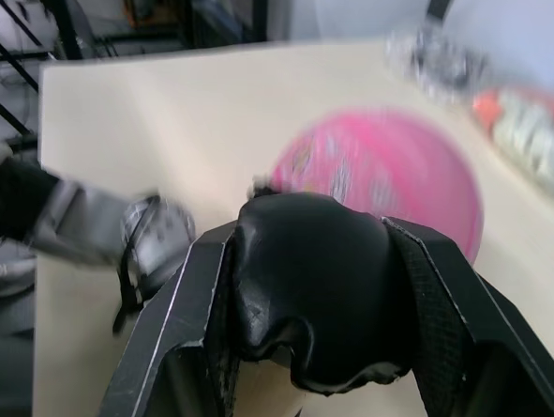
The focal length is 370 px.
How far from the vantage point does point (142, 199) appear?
0.303 m

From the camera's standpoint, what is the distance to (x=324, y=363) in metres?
0.064

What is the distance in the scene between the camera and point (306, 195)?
8.8cm

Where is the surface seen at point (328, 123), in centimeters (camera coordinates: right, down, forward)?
(4.1, -6.8, 29.3)

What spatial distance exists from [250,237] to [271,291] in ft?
0.042

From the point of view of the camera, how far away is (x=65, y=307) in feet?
1.077

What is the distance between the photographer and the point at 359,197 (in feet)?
0.798

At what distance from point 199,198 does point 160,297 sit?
1.283 feet

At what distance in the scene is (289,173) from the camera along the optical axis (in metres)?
0.276

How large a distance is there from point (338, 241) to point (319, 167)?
7.44 inches

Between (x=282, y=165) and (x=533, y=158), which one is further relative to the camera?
(x=533, y=158)

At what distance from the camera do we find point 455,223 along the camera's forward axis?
0.818 feet

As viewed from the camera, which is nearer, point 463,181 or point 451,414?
point 451,414

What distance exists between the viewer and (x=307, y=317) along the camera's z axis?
65 millimetres

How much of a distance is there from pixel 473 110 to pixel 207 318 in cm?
68.4

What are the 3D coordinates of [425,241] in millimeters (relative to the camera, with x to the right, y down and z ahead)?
(30, 7, 74)

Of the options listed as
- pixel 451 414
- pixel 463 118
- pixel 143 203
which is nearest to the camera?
pixel 451 414

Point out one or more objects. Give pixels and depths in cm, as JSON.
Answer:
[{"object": "black handle", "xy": [315, 296], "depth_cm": 6.8}]
